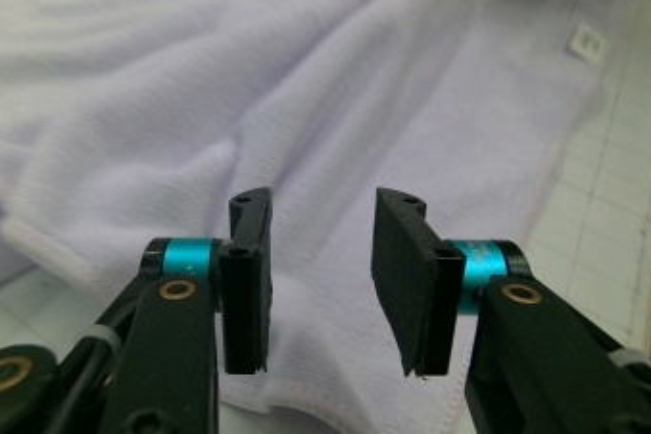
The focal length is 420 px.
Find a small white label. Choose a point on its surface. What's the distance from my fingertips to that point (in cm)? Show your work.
Where the fingertips would meet: at (318, 231), depth ≈ 11.4 cm
Small white label: at (588, 41), depth ≈ 25.5 cm
Forward = object depth - fingertip depth = 25.5 - 11.4 = 14.1 cm
Right of the fingertips ≈ 17.9 cm
Down from the fingertips ≈ -10.8 cm
Total distance = √(forward² + right² + down²) = √(14.1² + 17.9² + (-10.8)²) = 25.2 cm
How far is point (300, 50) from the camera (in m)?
0.208
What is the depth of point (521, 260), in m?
0.080
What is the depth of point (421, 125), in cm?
20.8
